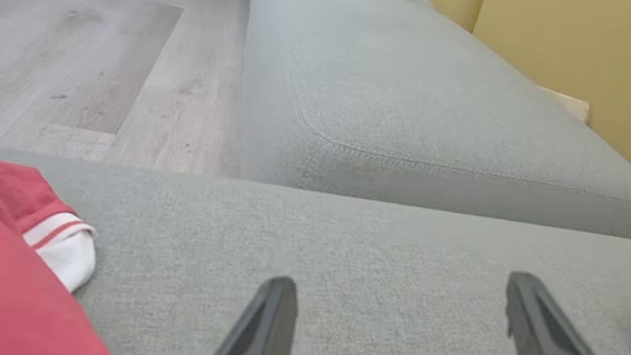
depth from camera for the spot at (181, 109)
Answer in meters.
It's 1.40 m away.

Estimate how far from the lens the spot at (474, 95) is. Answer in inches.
Roughly 30 in.

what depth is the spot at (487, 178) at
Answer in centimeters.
Around 62 cm.

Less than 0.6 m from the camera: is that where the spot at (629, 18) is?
no

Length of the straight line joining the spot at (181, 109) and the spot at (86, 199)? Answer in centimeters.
I'd say 110 cm.

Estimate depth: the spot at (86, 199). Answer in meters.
It's about 0.33 m away.

